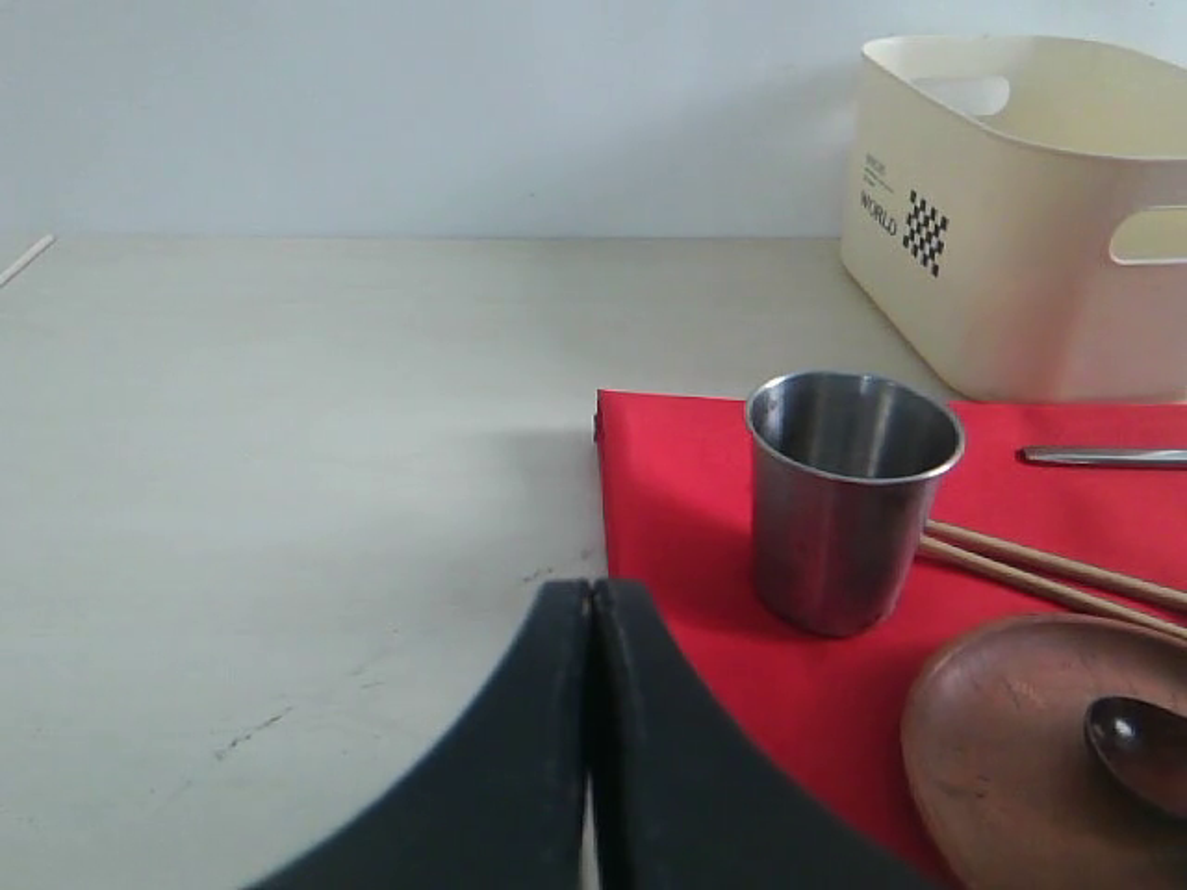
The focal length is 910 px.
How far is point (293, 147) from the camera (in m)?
0.624
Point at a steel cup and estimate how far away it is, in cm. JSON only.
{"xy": [854, 492], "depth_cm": 30.1}
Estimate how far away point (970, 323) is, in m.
0.476
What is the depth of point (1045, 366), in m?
0.459
